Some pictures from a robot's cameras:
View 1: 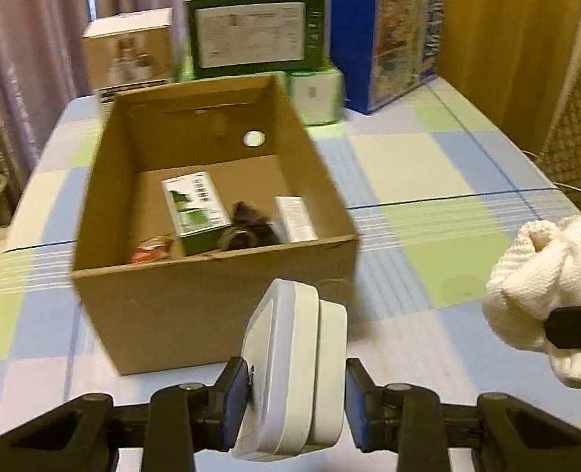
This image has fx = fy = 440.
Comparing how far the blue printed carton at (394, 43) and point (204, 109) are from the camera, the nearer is point (204, 109).
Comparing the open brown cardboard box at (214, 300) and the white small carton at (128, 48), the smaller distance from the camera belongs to the open brown cardboard box.
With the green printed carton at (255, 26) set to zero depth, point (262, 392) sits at -45.1 cm.
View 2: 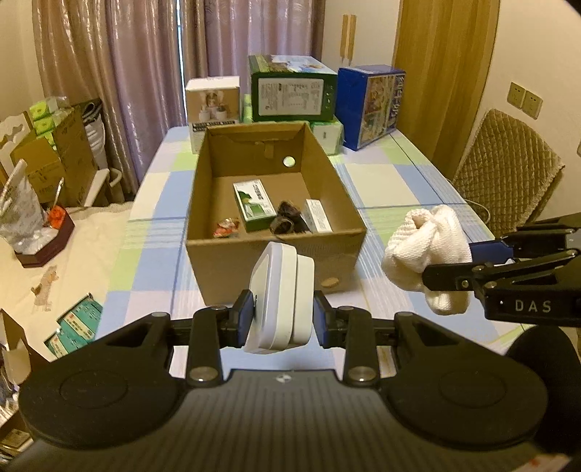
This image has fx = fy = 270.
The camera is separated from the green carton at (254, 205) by 48.8 cm.
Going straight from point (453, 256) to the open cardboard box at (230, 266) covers 23.9 cm.
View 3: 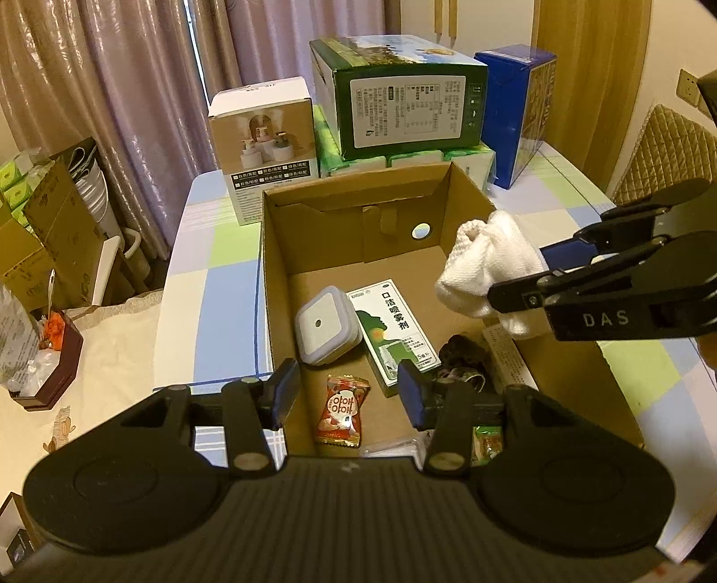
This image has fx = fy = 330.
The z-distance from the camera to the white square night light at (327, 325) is 31.1 cm.
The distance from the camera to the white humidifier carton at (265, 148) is 40.2 cm.
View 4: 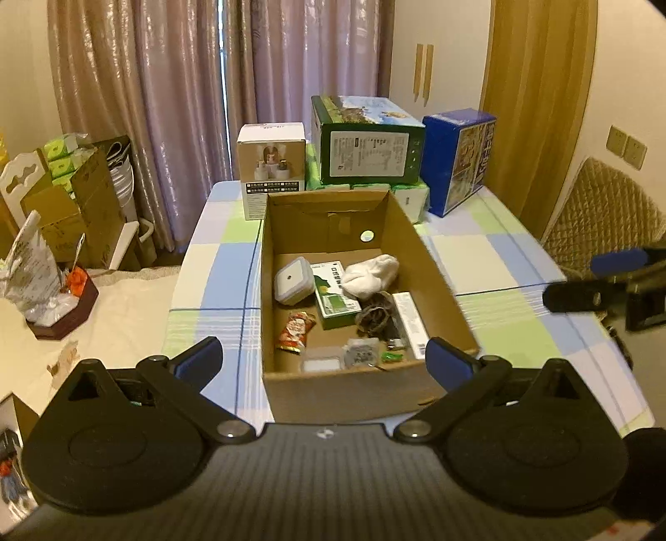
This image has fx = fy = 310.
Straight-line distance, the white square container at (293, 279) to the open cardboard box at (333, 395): 21.8 cm.
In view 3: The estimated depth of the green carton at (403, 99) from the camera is 35.9 cm.
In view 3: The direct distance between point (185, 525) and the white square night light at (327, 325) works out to 27.2 cm.
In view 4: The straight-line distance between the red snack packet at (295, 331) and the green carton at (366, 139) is 36.2 cm.
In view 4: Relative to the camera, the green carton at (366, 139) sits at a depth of 54.0 cm.
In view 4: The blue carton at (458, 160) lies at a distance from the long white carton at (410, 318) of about 39.8 cm.
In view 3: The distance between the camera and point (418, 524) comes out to 4.4 cm.
